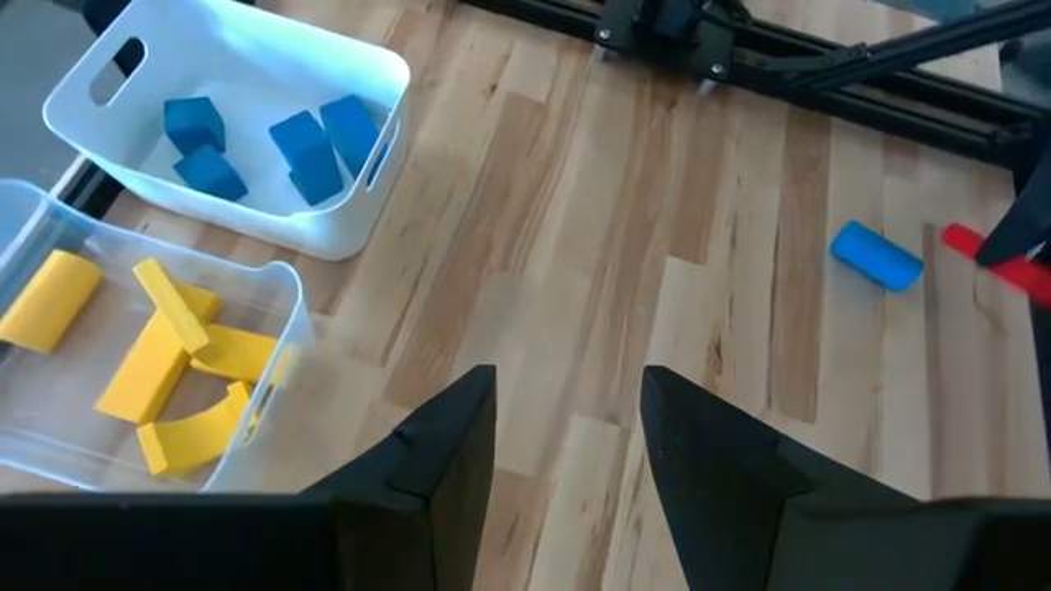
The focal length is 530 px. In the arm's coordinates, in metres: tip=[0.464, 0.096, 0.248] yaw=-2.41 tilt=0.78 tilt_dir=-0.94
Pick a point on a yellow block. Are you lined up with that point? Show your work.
Yellow block: pixel (59, 288)
Going straight down, the gripper lands at: (504, 496)
Offset right in the picture ≈ -0.284 m
Offset up in the picture ≈ 0.115 m
Picture right, in the arm's axes = (cos(yaw), sin(yaw)) = (cos(-2.41), sin(-2.41)) = (-0.744, -0.668)
Picture up, in the arm's axes = (-sin(yaw), cos(yaw)) = (0.668, -0.744)
Move = offset right * picture right + offset up * picture up = -0.284 * (-0.744, -0.668) + 0.115 * (0.668, -0.744) = (0.288, 0.104) m
New position = tip + move = (0.464, 0.096) + (0.288, 0.104) = (0.752, 0.200) m
Length of the move = sqrt(0.288^2 + 0.104^2) = 0.306 m
Lined up (within 0.02 m)? 0.306 >= 0.02, so no
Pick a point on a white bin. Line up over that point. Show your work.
White bin: pixel (232, 54)
Going straight down, the gripper lands at: (504, 496)
Offset right in the picture ≈ -0.219 m
Offset up in the picture ≈ 0.311 m
Picture right, in the arm's axes = (cos(yaw), sin(yaw)) = (cos(-2.41), sin(-2.41)) = (-0.744, -0.668)
Picture up, in the arm's axes = (-sin(yaw), cos(yaw)) = (0.668, -0.744)
Move = offset right * picture right + offset up * picture up = -0.219 * (-0.744, -0.668) + 0.311 * (0.668, -0.744) = (0.371, -0.085) m
New position = tip + move = (0.464, 0.096) + (0.371, -0.085) = (0.835, 0.011) m
Length of the move = sqrt(0.371^2 + (-0.085)^2) = 0.381 m
Lined up before the move (within 0.02 m)? 0.381 >= 0.02, so no
